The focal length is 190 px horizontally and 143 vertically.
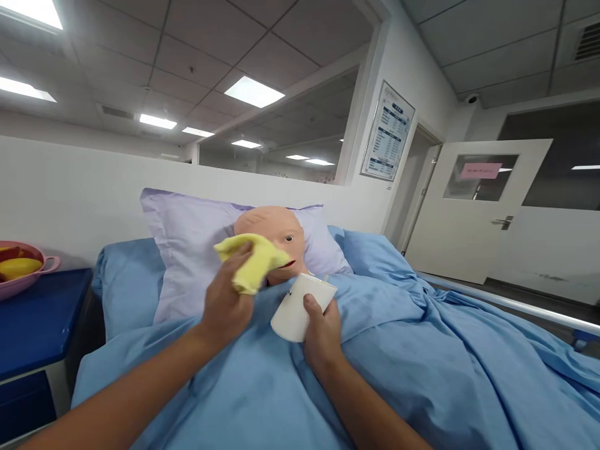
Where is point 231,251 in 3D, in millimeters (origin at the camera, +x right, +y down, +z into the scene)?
(-109, 55, 293)

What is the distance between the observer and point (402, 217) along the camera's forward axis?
2.986 metres

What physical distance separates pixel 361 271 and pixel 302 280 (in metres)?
0.418

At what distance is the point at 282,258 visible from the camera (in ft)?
0.865

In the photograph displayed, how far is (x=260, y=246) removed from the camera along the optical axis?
25.3cm

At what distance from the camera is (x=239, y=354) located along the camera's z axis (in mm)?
277

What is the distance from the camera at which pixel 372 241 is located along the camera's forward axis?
30.43 inches

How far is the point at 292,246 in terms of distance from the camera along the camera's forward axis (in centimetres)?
40.0

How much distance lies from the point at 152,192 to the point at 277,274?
0.377m

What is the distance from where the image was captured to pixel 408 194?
2.772 m

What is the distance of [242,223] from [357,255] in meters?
0.490

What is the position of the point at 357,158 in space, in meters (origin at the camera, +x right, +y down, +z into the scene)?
(0.398, -0.619, 1.433)

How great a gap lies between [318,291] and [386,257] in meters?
0.478

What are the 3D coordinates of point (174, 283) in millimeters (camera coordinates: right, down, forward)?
(-263, 163, 378)

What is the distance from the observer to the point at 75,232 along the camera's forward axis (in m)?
0.550

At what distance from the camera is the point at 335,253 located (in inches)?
25.56
